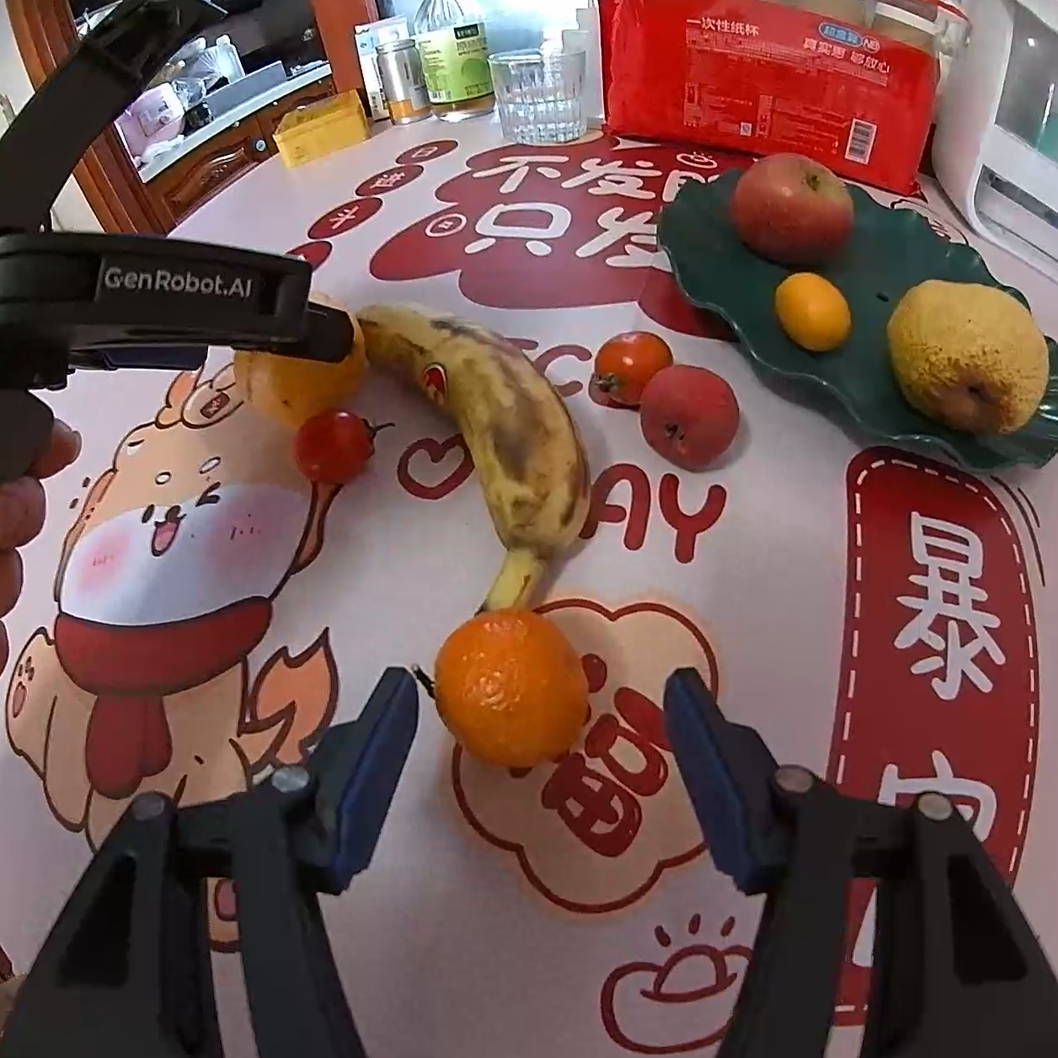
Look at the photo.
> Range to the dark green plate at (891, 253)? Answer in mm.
Depth: 222 millimeters.
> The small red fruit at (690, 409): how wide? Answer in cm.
Approximately 3.2 centimeters.
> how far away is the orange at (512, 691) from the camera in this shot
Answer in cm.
Estimated at 11.2 centimeters.
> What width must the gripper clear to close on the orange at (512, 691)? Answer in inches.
Best guess: 1.4 inches.
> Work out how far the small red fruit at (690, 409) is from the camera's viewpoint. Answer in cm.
About 15.1 centimeters from the camera.
